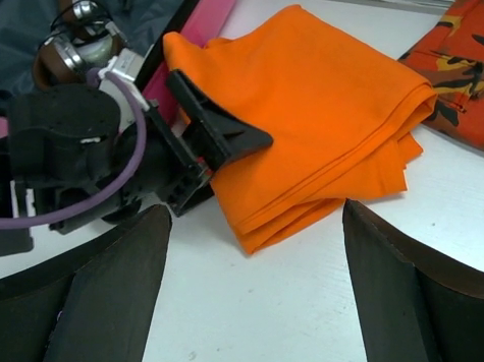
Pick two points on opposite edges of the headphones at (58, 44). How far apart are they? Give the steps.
Real size ≈ 13.1 cm
Edge pixels: (32, 65), (105, 10)
Size in pixels = √((105 - 32)² + (65 - 10)²) = 91 px
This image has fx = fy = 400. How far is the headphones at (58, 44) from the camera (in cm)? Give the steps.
Depth = focal length × real size / size in pixels = 400 × 13.1 / 91 = 57.6 cm
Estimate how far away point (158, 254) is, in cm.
13.5
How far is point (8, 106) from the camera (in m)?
0.261
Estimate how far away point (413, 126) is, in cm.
46.6
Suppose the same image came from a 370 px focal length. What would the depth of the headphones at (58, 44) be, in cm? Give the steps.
Depth = focal length × real size / size in pixels = 370 × 13.1 / 91 = 53.3 cm
